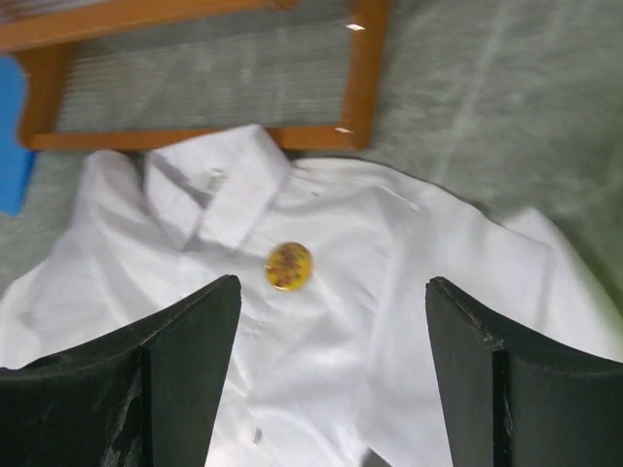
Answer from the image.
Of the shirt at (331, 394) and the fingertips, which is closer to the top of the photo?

the fingertips

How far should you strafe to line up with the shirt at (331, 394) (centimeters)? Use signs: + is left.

0.7

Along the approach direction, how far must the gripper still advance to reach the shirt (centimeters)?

2.3

